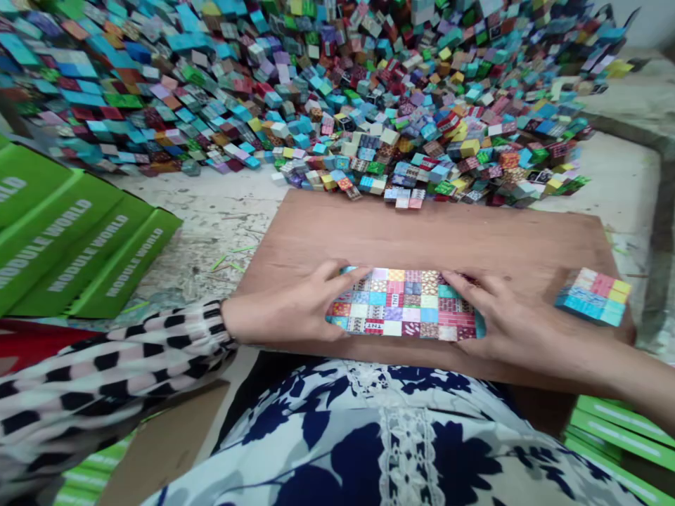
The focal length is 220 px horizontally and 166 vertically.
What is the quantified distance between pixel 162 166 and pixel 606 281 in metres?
0.78

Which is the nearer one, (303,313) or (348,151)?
(303,313)

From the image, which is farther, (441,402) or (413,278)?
(413,278)

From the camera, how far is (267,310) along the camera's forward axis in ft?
0.65

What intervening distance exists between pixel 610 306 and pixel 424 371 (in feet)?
0.85

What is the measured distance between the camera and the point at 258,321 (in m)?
0.19

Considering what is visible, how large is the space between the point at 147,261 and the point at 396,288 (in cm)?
38.4

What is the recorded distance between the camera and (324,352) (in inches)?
11.17

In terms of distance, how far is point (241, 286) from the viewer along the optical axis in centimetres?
34.0

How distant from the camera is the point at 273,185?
0.45 metres

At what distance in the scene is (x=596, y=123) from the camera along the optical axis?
0.41 metres

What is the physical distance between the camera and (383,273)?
274 millimetres

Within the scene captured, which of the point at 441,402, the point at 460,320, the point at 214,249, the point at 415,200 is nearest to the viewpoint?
the point at 441,402

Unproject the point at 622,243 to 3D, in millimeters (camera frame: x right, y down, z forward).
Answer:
(446, -20, 296)

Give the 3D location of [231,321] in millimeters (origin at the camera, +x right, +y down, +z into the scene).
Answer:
(-84, 73, 190)

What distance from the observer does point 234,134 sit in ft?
1.40

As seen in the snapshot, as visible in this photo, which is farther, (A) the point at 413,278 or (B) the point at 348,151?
(B) the point at 348,151

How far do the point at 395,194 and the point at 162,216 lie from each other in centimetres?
36.9

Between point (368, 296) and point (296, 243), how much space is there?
0.17 m

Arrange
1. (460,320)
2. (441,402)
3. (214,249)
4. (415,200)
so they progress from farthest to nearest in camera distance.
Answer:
(214,249), (415,200), (460,320), (441,402)

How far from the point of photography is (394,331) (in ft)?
0.79

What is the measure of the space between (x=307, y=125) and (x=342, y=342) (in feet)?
1.62

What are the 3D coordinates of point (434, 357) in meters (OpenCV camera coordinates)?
(0.118, 0.167, 0.255)
